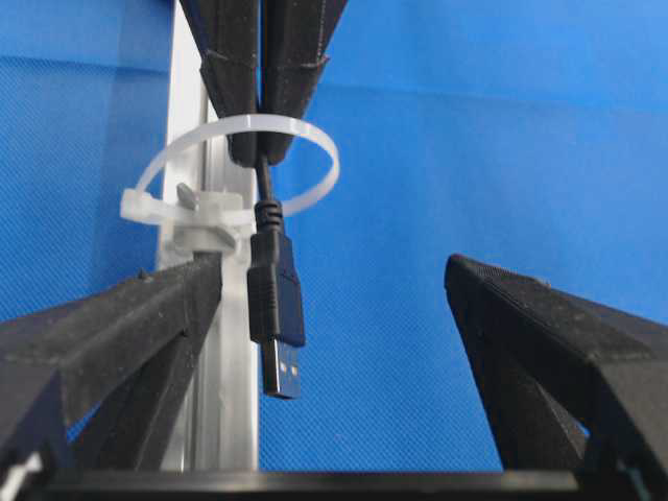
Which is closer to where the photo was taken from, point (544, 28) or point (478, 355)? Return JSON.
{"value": "point (478, 355)"}

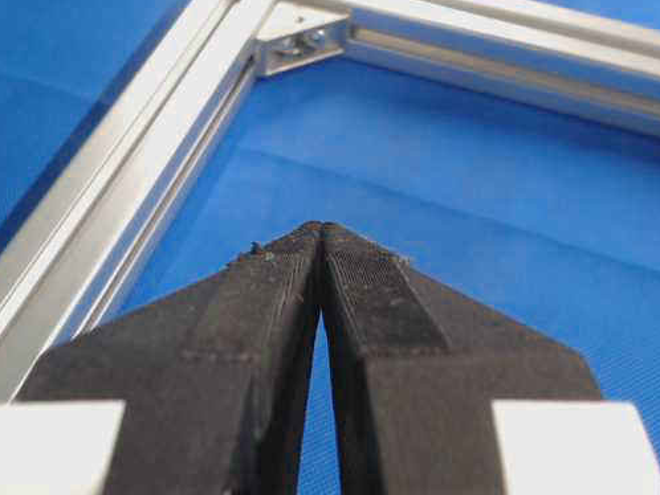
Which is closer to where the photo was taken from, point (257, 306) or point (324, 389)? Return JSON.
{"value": "point (257, 306)"}

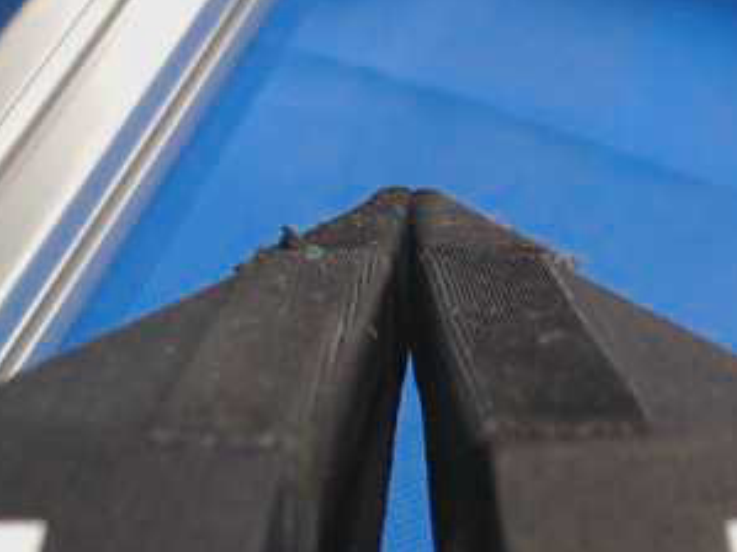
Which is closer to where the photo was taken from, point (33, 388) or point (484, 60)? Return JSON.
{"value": "point (33, 388)"}

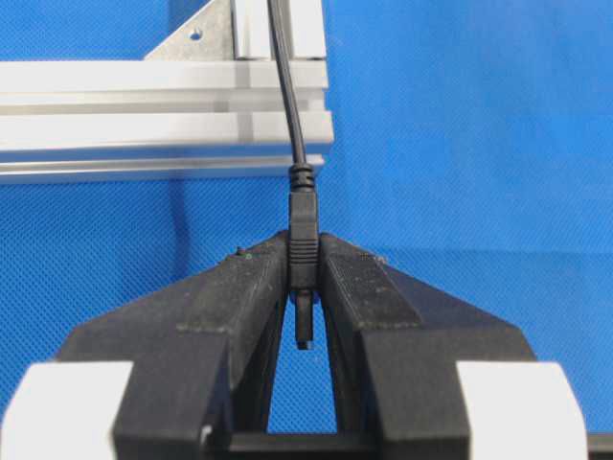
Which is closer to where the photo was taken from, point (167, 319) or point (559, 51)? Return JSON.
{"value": "point (167, 319)"}

